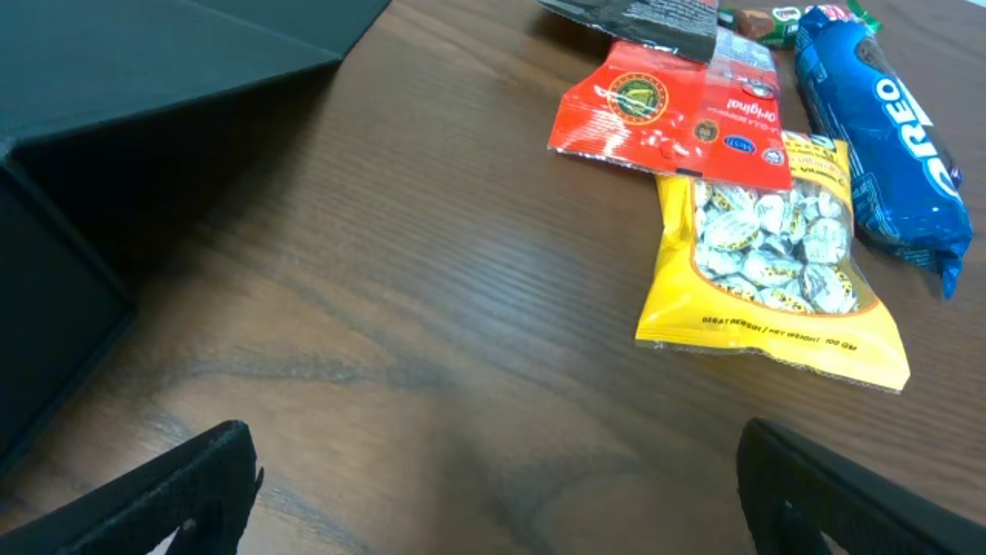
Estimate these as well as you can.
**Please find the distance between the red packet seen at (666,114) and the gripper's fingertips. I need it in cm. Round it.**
20

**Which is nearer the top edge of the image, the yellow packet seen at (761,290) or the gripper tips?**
the yellow packet seen at (761,290)

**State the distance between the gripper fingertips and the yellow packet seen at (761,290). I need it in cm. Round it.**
15

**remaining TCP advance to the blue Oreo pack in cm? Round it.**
22

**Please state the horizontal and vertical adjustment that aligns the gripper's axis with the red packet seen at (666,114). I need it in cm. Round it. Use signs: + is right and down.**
[8, -4]

